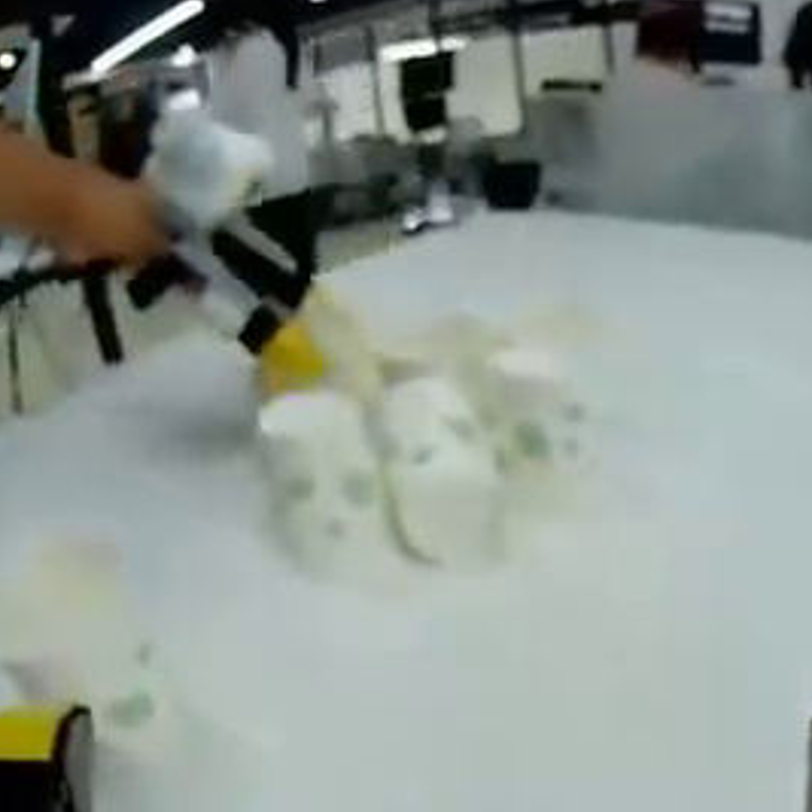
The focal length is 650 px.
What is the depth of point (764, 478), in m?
0.36
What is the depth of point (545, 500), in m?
0.36
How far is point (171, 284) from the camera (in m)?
0.37
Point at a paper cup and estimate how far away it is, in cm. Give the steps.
Location: (317, 454)
Opposite edges: (273, 495), (381, 475)
Apparent span = √((381 − 273)² + (495 − 475)²) = 110 px
Physical span ≈ 5.5 cm
Depth = focal length × physical span / apparent span = 650 × 5.5 / 110 = 32.5 cm
